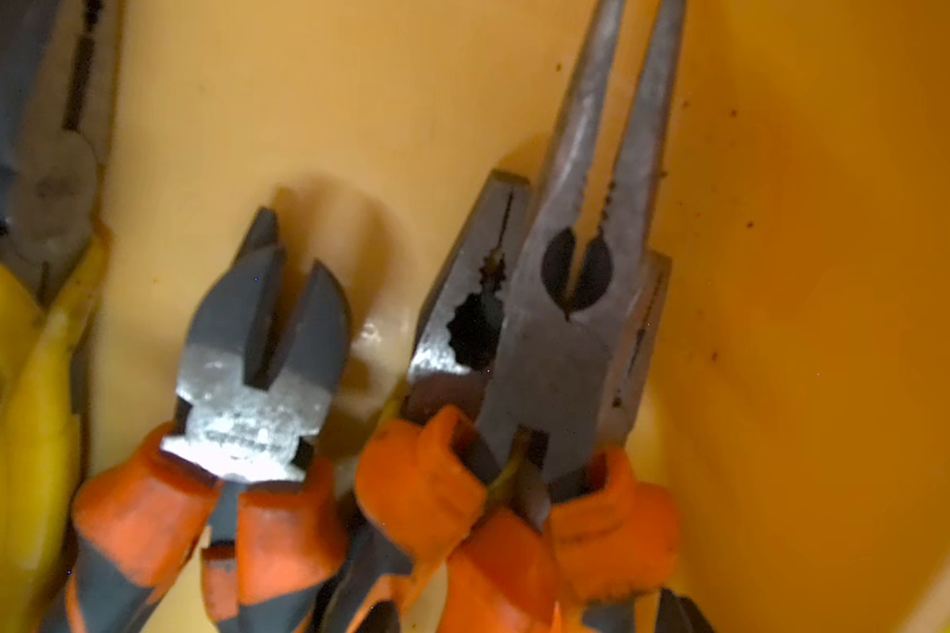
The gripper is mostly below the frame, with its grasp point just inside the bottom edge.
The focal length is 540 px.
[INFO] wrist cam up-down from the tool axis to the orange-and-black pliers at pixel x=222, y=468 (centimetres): 2.1 up
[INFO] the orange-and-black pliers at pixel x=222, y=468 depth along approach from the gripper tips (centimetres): 1.5
